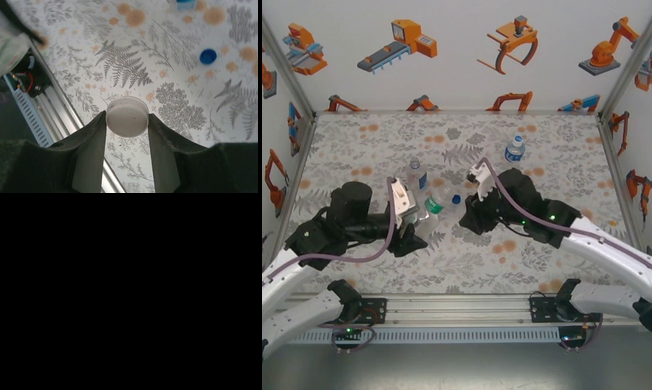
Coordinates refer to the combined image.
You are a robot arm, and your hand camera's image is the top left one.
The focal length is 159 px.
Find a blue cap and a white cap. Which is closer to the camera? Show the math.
Blue cap: at (208, 56), depth ≈ 32.4 cm
White cap: at (127, 121), depth ≈ 13.9 cm
Depths: 13.9 < 32.4
Closer: white cap
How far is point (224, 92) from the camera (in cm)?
31.4
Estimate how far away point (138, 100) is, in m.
0.141
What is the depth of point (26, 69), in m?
0.417
